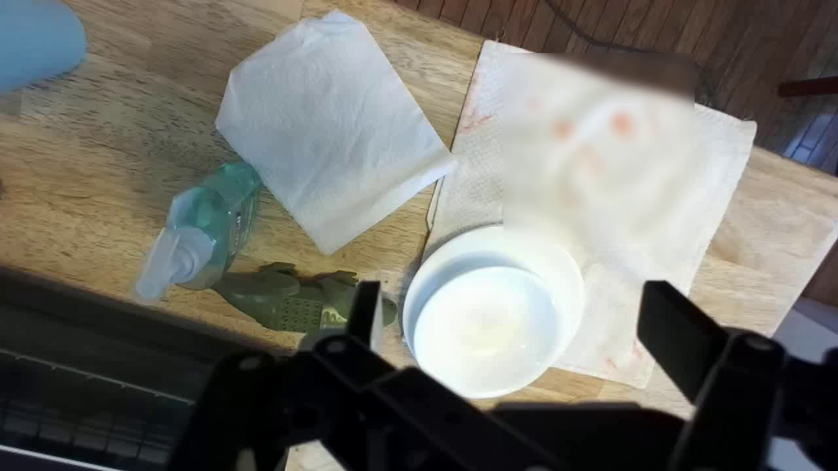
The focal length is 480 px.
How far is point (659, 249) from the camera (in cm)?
46.5
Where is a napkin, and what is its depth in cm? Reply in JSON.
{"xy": [321, 122], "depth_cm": 39.4}
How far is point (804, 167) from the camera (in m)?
0.46
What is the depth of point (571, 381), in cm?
51.8
